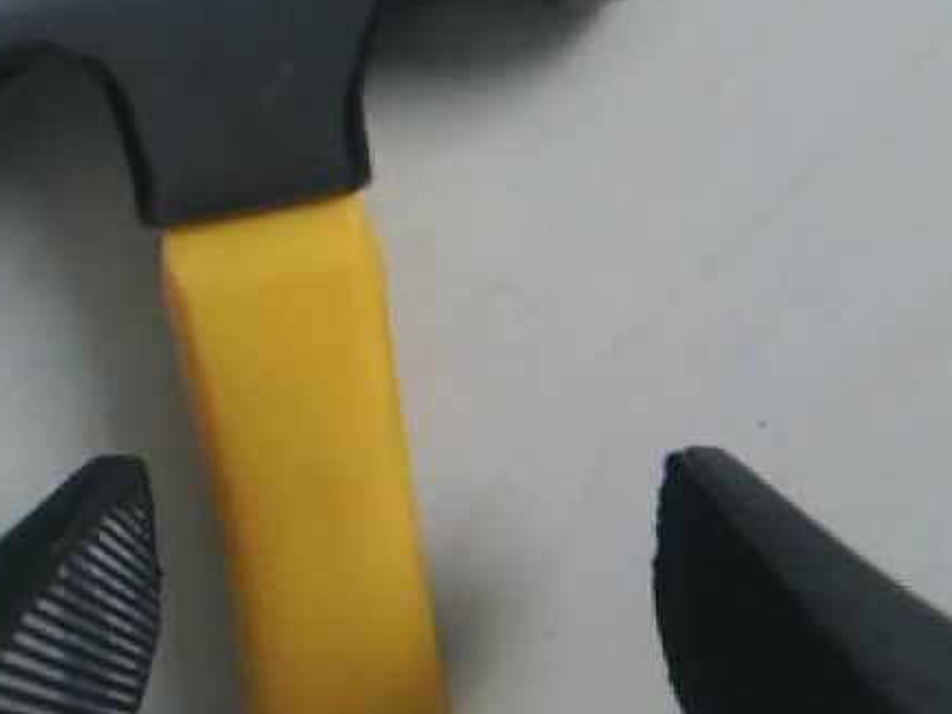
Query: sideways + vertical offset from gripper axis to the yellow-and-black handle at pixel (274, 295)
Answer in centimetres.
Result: Move the gripper 1.5 cm left and 2.5 cm up.
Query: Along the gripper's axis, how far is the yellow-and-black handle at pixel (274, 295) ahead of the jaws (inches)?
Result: Around 0.3 in forward.
